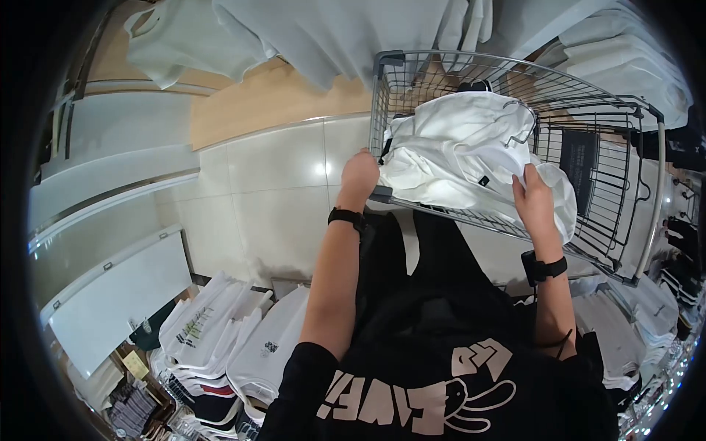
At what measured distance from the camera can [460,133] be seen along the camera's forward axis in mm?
511

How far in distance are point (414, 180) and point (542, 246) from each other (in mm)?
335

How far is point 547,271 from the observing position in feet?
0.96

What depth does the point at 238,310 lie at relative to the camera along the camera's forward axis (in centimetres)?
103.8

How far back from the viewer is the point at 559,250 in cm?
29.4

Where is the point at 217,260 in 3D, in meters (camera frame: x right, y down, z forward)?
(-1.434, 0.304, 1.709)

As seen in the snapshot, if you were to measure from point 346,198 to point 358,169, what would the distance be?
0.07 meters

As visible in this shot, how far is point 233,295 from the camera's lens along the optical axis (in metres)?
1.12

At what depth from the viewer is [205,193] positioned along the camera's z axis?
4.972ft

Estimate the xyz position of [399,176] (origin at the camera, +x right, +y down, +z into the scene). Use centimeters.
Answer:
(6.6, -12.3, 53.9)

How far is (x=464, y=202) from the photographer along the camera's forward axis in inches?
21.50

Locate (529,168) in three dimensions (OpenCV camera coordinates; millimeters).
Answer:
(270, -101, 312)

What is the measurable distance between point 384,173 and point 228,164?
4.667 ft

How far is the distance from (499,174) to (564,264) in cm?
34.5

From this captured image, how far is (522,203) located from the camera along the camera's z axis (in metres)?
0.32

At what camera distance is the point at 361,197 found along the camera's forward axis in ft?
1.40

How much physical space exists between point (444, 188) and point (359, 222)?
26.4 cm

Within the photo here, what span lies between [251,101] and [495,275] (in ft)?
6.52
